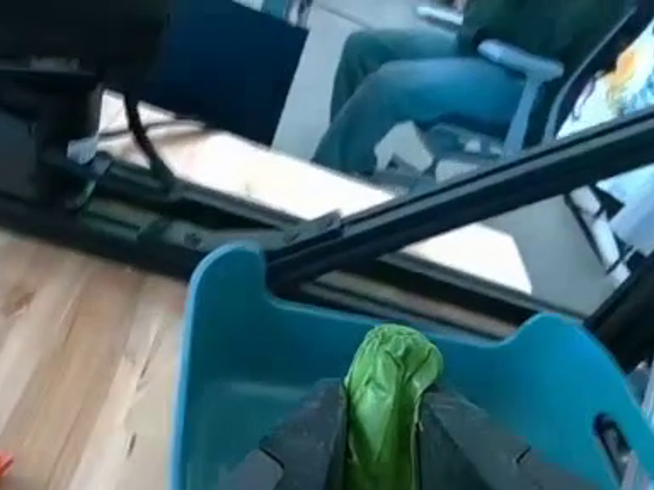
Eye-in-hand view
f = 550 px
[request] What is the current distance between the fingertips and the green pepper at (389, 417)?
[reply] About 1.4 centimeters from the green pepper at (389, 417).
